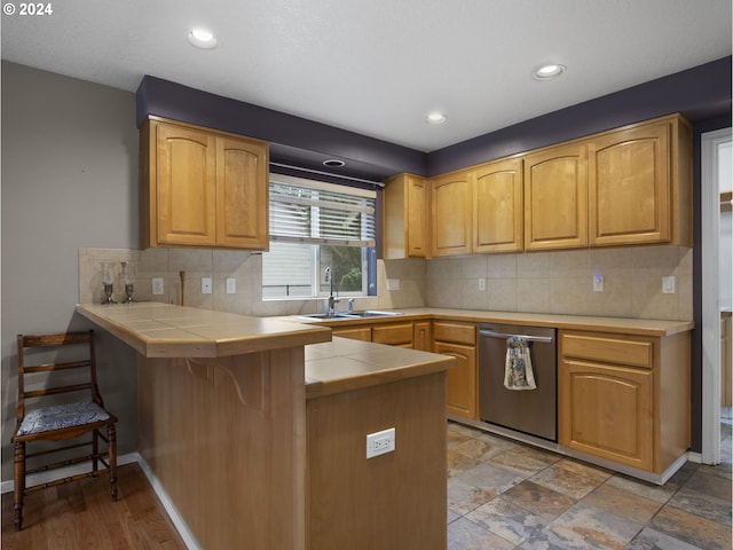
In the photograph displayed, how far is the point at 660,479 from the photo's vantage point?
94.2 inches

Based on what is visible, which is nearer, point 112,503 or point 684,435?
point 112,503

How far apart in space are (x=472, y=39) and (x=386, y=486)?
84.5 inches

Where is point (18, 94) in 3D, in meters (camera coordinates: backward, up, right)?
(-2.39, 1.03, -1.99)

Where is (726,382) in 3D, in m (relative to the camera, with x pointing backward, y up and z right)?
(-3.66, -0.94, 3.15)

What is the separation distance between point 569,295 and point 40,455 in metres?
3.73

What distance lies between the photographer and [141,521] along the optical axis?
2.06 metres

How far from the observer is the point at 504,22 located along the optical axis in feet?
6.72

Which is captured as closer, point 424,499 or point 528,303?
point 424,499

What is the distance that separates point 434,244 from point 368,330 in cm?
123

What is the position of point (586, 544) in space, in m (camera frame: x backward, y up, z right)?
(-1.85, -1.19, 0.97)

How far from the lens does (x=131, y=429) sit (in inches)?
107

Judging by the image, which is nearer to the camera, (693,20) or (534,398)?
(693,20)

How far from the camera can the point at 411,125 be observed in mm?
3412

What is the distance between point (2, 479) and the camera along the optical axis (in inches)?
91.7

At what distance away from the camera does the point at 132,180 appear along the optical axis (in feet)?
9.02

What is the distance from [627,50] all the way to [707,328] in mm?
1770

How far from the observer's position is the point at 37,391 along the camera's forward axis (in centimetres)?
239

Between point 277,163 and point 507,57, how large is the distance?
1933 millimetres

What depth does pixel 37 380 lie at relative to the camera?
2.43 metres

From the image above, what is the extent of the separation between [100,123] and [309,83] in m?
1.35

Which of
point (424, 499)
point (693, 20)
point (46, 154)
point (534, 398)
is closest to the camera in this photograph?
point (424, 499)

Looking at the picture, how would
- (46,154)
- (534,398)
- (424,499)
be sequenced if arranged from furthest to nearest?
1. (534,398)
2. (46,154)
3. (424,499)
